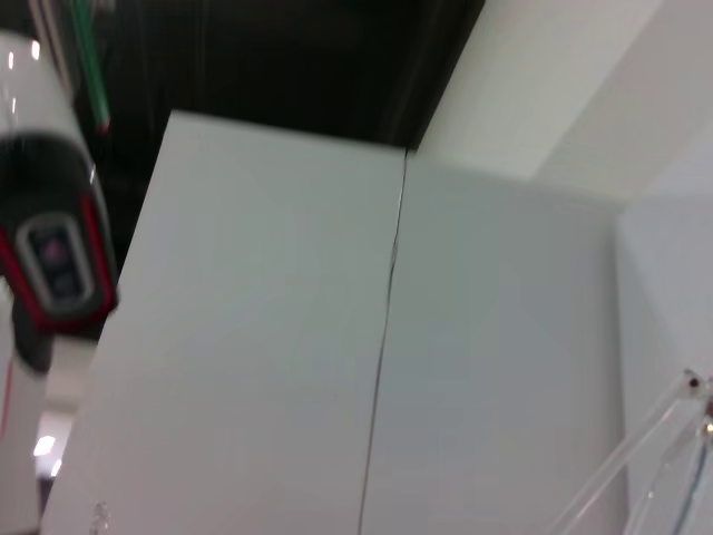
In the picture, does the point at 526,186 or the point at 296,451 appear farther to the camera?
the point at 526,186

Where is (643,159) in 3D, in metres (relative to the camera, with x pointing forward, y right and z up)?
(1.135, 0.465, 0.183)

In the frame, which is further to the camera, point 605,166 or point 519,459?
point 605,166

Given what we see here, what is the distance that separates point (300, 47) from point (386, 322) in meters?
1.65

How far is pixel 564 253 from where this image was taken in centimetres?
109.6

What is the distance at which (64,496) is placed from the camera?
31.25 inches

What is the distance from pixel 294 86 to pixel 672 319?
187.1cm

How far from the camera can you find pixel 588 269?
1093mm

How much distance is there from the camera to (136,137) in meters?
2.85

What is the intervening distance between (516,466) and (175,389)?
46.5 cm

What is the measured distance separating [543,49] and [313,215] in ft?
2.55

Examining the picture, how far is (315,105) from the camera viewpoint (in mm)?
2564

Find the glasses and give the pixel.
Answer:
(645, 430)

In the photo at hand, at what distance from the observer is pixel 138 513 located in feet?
2.64

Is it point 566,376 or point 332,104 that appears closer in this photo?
point 566,376

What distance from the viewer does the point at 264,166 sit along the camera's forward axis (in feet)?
3.41

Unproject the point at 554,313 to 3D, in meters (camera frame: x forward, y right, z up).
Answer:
(1.041, 0.292, -0.068)

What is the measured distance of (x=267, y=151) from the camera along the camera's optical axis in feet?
3.45
